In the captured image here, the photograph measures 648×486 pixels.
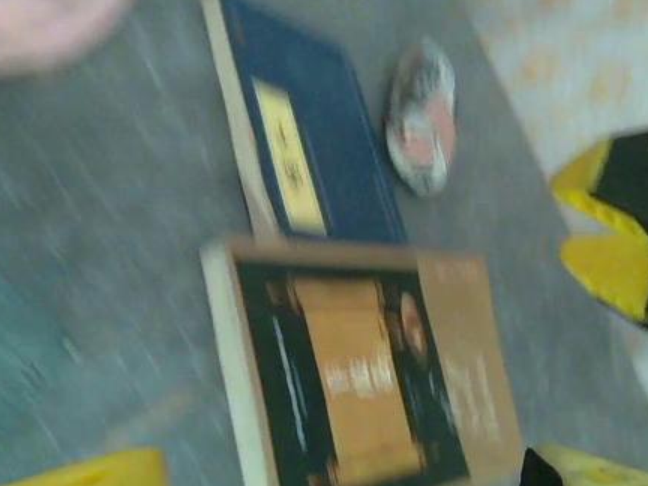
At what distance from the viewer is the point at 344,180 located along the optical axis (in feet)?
1.252

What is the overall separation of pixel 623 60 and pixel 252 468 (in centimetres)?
65.2

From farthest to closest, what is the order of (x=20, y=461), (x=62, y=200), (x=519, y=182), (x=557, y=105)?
(x=557, y=105) > (x=519, y=182) > (x=62, y=200) > (x=20, y=461)

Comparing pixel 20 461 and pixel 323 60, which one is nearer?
pixel 20 461

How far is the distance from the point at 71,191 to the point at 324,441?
161 mm

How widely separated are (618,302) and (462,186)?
210mm

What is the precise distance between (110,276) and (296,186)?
0.414ft

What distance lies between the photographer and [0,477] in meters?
0.196

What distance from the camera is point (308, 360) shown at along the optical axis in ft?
0.943

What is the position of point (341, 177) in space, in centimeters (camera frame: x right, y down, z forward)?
(1.1, -4.2, 38.2)

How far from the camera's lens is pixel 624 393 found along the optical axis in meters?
0.570

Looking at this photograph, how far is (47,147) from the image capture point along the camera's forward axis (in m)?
0.262

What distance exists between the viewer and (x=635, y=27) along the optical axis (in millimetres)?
671

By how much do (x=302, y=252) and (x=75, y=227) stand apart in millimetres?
114

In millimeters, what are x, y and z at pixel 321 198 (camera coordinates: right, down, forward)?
(-1, -26, 356)

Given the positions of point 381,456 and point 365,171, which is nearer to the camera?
point 381,456

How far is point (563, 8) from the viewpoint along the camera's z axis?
2.392 ft

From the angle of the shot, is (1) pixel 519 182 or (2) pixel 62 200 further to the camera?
(1) pixel 519 182

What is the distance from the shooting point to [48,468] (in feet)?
0.676

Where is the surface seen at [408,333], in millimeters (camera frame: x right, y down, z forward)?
(50, 54, 347)

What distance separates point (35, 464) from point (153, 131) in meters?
0.171

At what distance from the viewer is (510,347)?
45.8cm

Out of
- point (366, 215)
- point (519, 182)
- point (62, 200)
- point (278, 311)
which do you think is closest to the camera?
point (62, 200)
